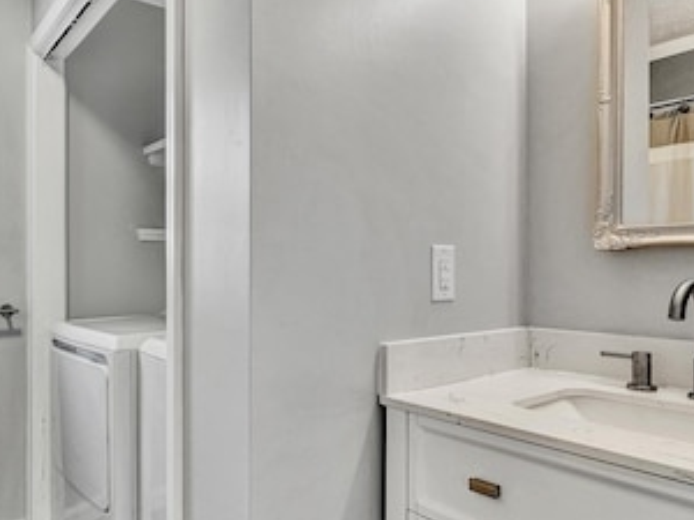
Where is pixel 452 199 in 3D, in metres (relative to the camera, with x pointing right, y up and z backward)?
(0.23, 0.13, -1.40)

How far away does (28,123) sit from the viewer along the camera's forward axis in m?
2.19

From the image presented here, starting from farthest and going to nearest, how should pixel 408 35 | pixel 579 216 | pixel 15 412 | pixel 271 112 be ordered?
pixel 15 412 > pixel 579 216 > pixel 408 35 > pixel 271 112

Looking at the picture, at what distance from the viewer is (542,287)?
1648mm

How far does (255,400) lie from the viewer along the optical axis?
990mm

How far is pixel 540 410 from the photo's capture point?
130cm

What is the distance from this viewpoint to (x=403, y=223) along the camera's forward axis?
1270 millimetres

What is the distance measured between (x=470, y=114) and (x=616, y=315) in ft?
1.99

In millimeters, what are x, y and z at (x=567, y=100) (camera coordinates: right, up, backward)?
(543, 405, -1632)

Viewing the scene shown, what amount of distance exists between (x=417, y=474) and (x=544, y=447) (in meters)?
0.27

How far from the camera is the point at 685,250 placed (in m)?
1.46

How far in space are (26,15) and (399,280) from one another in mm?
2062

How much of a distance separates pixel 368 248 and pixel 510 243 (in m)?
0.56

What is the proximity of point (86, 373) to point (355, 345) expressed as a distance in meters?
1.10

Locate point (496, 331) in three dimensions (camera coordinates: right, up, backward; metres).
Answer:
(0.36, -0.19, -1.53)

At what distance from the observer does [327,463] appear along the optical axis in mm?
1111

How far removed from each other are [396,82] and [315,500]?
0.88 m

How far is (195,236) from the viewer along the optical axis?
1139mm

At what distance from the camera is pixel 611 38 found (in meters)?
1.55

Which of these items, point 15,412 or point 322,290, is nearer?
point 322,290

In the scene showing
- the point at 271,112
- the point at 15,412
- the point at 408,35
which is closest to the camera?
the point at 271,112

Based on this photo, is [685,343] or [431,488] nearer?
[431,488]

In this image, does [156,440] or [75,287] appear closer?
[156,440]
